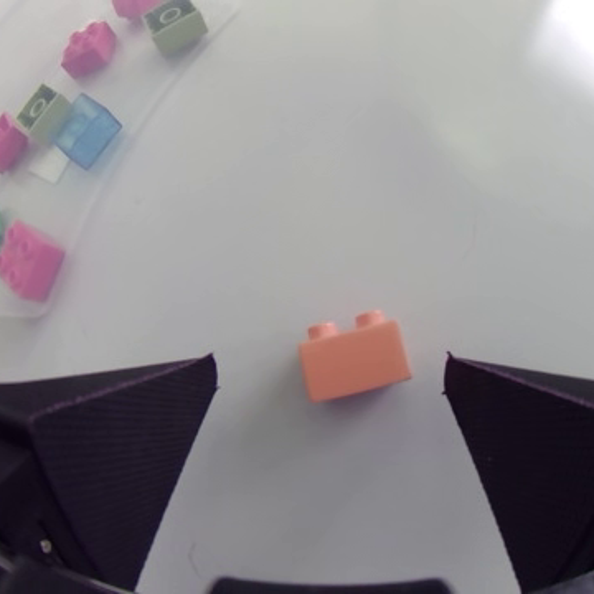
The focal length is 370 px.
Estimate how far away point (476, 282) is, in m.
0.143
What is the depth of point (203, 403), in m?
0.098
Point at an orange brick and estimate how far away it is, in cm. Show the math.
Pixel: (357, 358)
Edges: (302, 368), (403, 342)
Size in the image = sqrt((403 - 302)**2 + (368 - 342)**2) = 104 px
Physical size ~ 3.1 cm
Depth = focal length * physical size / size in the image = 370 * 3.1 / 104 = 11.0 cm
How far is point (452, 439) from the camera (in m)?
0.129
